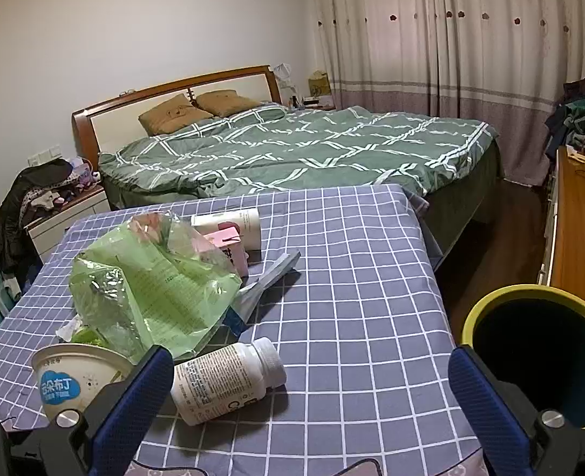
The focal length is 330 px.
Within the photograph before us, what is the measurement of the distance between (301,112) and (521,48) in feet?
6.350

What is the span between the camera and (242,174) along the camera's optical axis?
4.247 feet

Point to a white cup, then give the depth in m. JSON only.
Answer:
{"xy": [69, 378], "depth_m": 0.176}

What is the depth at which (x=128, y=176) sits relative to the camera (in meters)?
1.661

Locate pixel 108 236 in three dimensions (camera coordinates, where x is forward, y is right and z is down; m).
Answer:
(0.268, -0.166, -0.003)

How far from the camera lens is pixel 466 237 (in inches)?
71.33

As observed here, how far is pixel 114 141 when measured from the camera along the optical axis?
2091mm

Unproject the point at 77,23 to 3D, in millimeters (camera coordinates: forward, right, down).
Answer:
(1641, -1564, -1566)

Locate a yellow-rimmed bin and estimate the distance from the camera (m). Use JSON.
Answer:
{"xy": [548, 351], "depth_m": 0.342}

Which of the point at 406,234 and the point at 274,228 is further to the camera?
the point at 274,228

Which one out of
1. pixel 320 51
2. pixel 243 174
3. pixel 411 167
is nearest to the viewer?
pixel 411 167

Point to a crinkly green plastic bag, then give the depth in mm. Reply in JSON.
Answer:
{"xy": [151, 287], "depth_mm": 262}

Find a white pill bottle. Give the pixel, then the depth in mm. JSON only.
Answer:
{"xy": [228, 381], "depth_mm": 209}

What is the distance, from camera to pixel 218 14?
2.431 m

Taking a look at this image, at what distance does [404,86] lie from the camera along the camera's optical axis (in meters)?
2.746

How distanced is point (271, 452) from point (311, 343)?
4.26 inches

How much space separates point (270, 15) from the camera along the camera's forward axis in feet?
9.205

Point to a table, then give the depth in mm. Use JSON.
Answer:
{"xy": [366, 282], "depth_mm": 347}

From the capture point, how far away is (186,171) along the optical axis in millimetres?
1467

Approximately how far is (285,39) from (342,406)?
3.576 metres

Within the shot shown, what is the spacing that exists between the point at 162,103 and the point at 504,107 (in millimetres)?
2716

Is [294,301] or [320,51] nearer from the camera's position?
[294,301]
